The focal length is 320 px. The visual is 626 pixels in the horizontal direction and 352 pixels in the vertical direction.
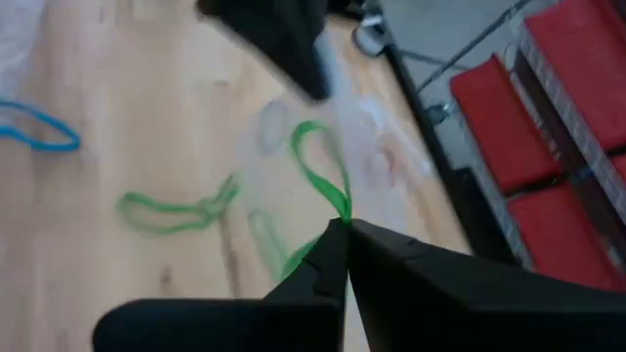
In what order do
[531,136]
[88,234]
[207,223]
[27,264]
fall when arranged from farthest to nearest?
[531,136]
[207,223]
[88,234]
[27,264]

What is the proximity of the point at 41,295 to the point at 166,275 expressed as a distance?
0.08m

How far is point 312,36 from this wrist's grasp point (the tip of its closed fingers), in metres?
0.10

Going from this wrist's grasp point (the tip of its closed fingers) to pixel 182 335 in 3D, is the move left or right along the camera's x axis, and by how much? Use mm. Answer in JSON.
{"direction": "left", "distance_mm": 25}

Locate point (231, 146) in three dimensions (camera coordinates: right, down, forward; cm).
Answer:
(-9.0, -3.5, 34.2)

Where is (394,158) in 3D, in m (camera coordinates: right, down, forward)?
(0.120, -0.029, 0.473)

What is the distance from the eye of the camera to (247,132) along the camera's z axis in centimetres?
36.0

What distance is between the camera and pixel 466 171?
0.84 metres

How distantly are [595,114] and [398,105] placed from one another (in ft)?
2.81

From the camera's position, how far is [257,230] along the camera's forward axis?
317 millimetres

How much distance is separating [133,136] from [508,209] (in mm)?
1288

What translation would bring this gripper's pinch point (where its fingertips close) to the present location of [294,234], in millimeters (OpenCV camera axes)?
(-31, 41, 227)

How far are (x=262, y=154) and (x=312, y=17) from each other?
211mm

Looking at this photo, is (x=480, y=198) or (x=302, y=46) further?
(x=480, y=198)

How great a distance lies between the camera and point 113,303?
9.26 inches

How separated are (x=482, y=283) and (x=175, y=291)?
0.859 feet

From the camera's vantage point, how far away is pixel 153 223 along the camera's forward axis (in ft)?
0.89

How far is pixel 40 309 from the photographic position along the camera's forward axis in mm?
214

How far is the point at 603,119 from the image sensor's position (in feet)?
3.17

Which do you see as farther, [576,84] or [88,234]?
[576,84]

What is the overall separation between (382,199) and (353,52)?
0.27 metres

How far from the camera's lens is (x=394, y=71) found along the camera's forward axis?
0.57m

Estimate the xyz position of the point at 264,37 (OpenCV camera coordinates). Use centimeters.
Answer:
(-2.6, -7.3, 16.4)

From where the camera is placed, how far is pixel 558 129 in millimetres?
1102

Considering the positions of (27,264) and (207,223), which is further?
(207,223)

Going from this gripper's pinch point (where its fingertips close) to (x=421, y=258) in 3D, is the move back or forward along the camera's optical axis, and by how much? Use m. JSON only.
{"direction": "back", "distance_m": 0.042}

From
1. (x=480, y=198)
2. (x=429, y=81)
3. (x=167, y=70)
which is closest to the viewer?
(x=167, y=70)
